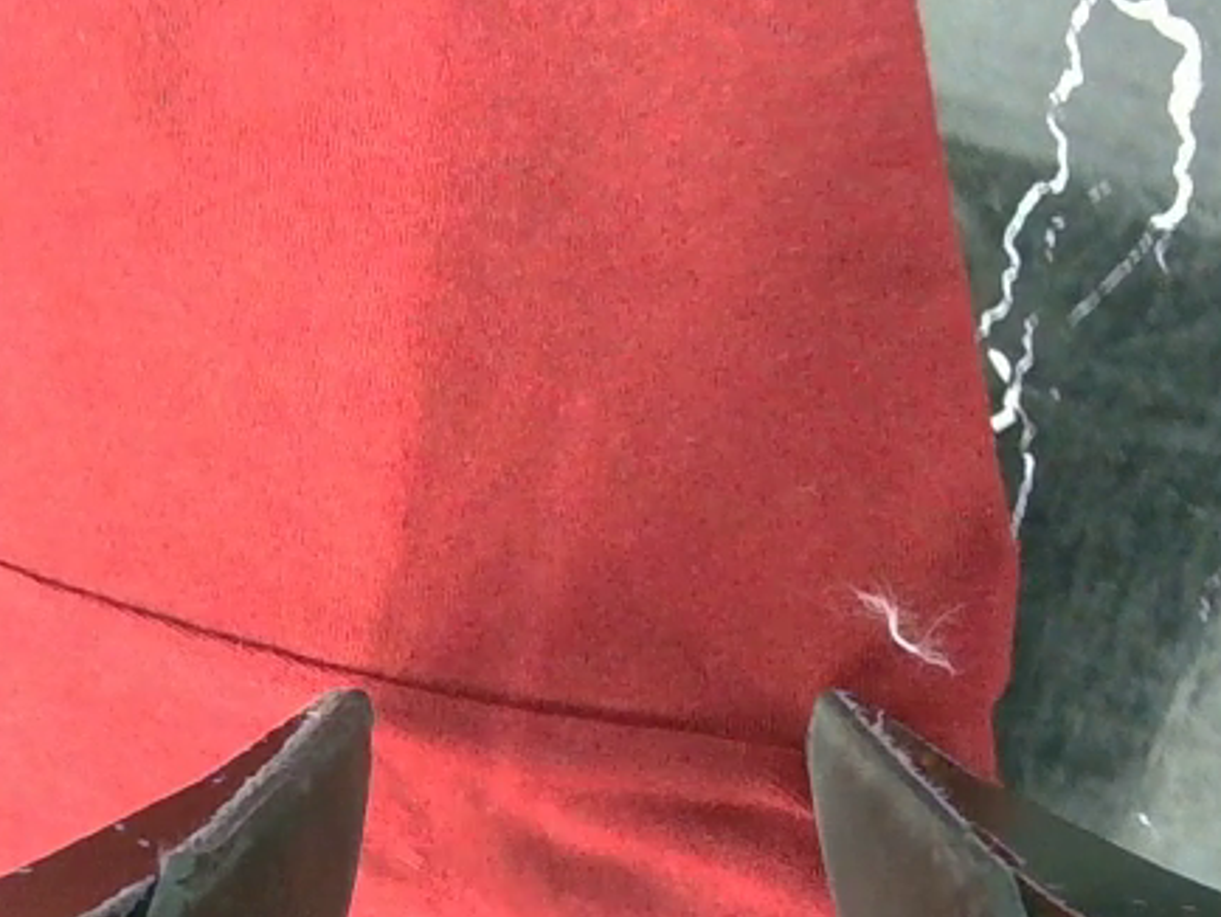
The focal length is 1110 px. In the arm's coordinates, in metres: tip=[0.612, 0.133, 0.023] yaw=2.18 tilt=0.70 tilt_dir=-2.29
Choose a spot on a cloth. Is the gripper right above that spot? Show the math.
Cloth: at (240, 302)
Spot straight below the gripper: (596, 702)
Offset right in the image ≈ -0.051 m
Offset up in the image ≈ 0.056 m
Image right, in the arm's axes = (cos(yaw), sin(yaw)) = (cos(2.18), sin(2.18)) = (-0.572, 0.820)
Image up, in the arm's axes = (-sin(yaw), cos(yaw)) = (-0.820, -0.572)
Move = offset right × image right + offset up × image up = -0.051 × (-0.572, 0.820) + 0.056 × (-0.820, -0.572) = (-0.017, -0.074) m
Target = tip + move = (0.612, 0.133) + (-0.017, -0.074) = (0.595, 0.059) m
Distance to move = √((-0.017)² + (-0.074)²) = 0.076 m
Lined up (within 0.02 m)? 0.076 ≥ 0.02, so no
